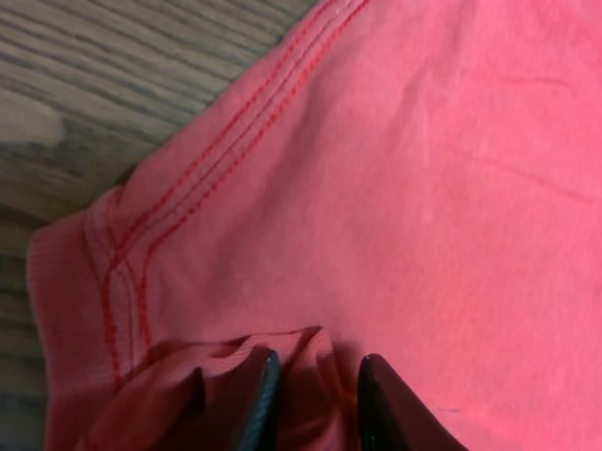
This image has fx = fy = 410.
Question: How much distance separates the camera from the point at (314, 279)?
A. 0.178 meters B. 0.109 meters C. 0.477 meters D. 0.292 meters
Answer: B

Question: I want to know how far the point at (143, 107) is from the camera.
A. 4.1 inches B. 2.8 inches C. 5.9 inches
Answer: A

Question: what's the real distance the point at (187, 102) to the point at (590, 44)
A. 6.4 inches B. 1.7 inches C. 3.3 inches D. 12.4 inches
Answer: A

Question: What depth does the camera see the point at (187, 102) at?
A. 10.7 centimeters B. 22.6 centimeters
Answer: A

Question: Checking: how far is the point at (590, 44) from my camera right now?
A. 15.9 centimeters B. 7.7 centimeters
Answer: A

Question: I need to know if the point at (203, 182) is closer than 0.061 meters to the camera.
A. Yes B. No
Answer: B

